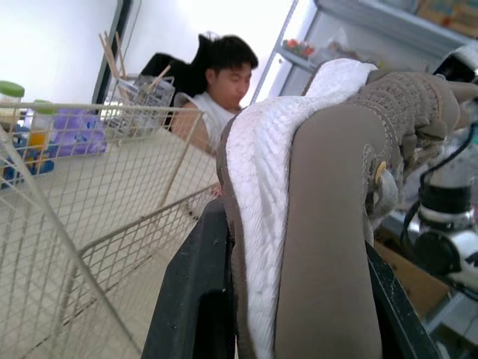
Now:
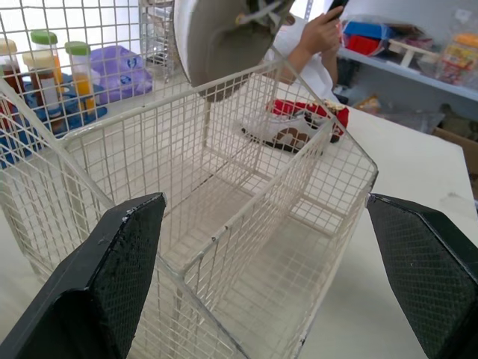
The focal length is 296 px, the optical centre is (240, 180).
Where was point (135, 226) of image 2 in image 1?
on the gripper
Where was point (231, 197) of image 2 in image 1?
hidden
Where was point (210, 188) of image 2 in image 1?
[155, 270]
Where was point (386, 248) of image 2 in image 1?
on the gripper
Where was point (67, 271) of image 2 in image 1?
on the gripper
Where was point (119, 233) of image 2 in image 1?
on the gripper
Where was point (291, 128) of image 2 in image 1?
hidden
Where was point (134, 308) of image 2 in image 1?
on the gripper
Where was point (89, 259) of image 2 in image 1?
on the gripper
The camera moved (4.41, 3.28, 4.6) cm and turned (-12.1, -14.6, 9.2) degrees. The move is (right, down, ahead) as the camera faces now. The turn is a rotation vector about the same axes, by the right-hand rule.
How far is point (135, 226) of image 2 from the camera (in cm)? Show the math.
Match in image 1: it moves with the camera, so can't triangulate
Depth by eye ≈ 7.5 cm
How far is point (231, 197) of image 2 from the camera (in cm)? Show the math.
Match in image 1: hidden, so can't triangulate
Depth by eye ≈ 38.7 cm
